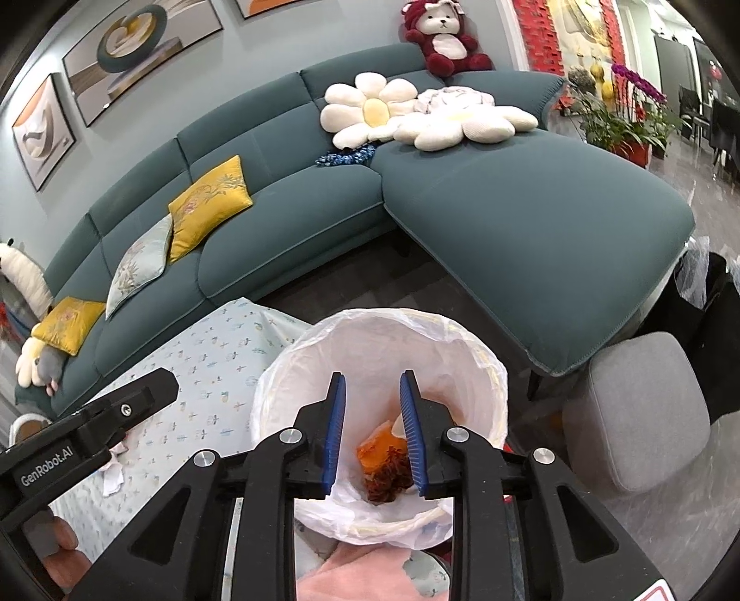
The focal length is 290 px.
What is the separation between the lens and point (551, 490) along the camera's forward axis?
5.2 cm

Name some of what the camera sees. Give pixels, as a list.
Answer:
- grey stool [643, 416]

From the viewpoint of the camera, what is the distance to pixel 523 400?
0.64 metres

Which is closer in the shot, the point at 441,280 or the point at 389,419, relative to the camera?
the point at 389,419

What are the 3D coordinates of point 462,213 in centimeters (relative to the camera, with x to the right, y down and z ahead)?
(18.5, -19.9, 54.4)

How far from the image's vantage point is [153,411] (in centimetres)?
9.9

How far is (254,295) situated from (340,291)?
0.34 meters

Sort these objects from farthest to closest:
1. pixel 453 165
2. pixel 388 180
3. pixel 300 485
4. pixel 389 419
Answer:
pixel 388 180
pixel 453 165
pixel 389 419
pixel 300 485

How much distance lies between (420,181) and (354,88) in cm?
83.7

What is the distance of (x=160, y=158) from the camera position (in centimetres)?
100.8

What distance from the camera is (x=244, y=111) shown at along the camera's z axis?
105.1 cm

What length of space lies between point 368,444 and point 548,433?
1.520 ft

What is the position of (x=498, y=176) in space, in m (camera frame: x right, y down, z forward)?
(0.291, -0.311, 0.564)

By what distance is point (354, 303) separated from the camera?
105.5 centimetres

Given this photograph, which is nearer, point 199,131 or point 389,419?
point 389,419

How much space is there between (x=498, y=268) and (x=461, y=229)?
12.3 cm

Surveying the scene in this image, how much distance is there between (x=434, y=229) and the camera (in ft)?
2.01

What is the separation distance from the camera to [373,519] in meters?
0.20
